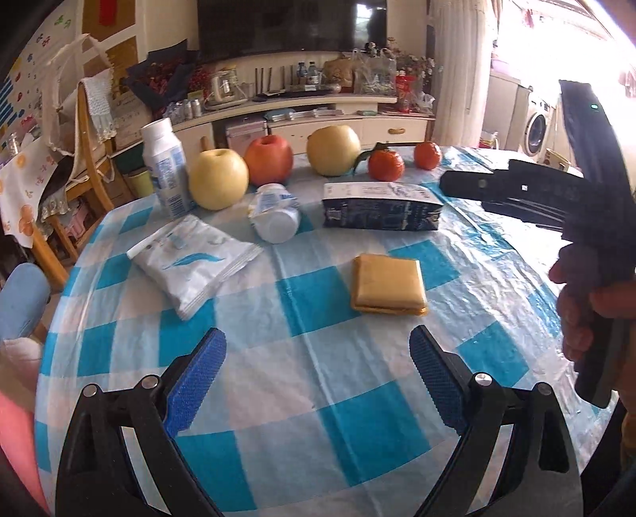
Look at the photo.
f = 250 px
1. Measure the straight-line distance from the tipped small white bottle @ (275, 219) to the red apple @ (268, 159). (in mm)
Best guess: 123 mm.
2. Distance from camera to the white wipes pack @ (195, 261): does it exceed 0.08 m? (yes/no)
Yes
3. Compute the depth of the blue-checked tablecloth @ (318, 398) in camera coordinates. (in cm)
The camera is 13.9 cm from the blue-checked tablecloth @ (318, 398).
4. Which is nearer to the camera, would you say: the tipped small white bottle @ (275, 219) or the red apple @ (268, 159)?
The tipped small white bottle is closer to the camera.
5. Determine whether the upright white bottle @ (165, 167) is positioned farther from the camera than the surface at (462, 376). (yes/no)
Yes
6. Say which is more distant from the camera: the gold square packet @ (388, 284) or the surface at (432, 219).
The surface at (432, 219) is further.
